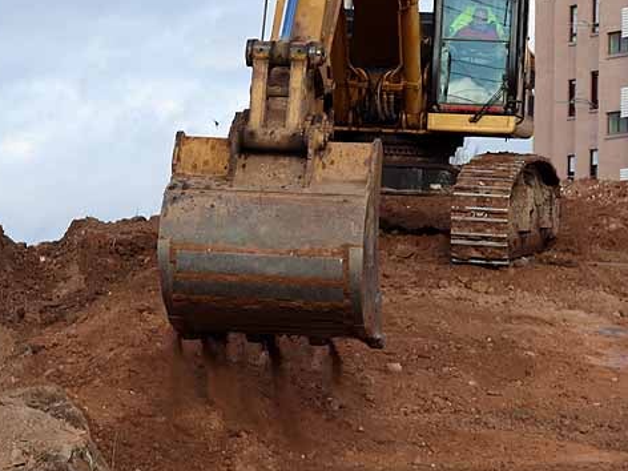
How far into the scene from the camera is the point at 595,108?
67.4 m

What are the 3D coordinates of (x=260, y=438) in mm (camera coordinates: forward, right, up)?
(14124, -419, -1583)

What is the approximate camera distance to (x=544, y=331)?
60.8 feet

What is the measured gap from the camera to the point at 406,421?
50.1 ft

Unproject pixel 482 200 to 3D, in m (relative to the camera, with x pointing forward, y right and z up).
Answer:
(19.93, 1.87, 0.39)

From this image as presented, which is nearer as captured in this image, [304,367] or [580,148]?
[304,367]

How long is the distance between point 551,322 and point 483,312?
760 mm

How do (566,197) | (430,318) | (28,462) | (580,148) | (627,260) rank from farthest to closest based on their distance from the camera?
(580,148), (566,197), (627,260), (430,318), (28,462)

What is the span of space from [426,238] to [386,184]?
824 millimetres

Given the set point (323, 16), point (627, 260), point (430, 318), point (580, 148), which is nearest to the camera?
point (323, 16)

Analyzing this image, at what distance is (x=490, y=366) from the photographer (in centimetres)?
1695

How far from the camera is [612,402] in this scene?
1671 centimetres

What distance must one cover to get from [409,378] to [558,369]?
1917mm

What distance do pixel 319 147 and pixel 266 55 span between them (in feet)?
3.18

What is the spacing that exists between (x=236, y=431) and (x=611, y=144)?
52485 mm

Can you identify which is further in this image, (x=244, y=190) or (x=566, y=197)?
(x=566, y=197)

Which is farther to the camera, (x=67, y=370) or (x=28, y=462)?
(x=67, y=370)

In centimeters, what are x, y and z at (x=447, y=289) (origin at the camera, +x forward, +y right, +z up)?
(1947, 145, -58)

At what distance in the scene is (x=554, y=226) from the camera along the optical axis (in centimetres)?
2260

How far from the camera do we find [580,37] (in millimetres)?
68004

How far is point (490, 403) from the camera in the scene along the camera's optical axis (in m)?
16.1

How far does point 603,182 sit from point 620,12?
3668 centimetres

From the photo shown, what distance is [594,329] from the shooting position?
1908 centimetres
